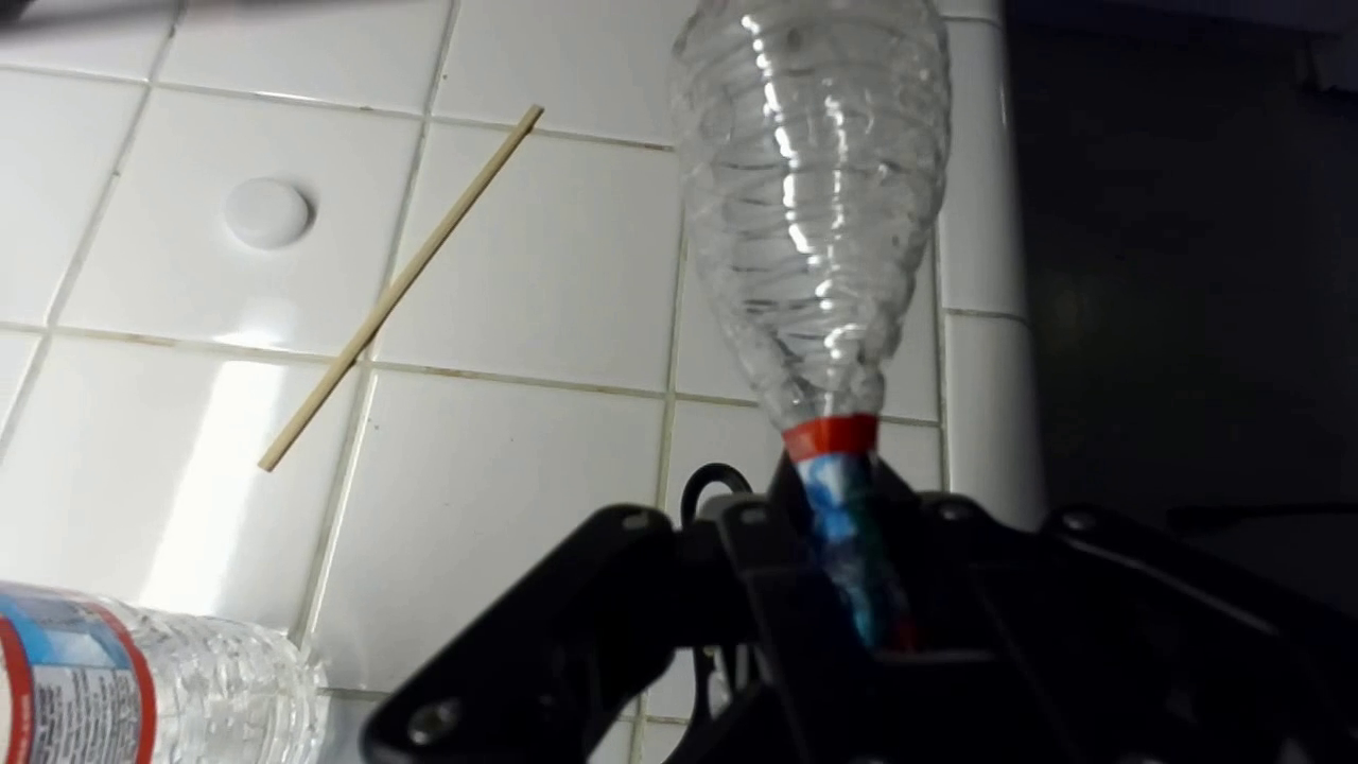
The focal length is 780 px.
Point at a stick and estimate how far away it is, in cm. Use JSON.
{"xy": [397, 288], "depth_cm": 30.5}
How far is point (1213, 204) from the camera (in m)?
1.461
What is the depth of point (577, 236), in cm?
32.0
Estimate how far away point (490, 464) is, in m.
0.282
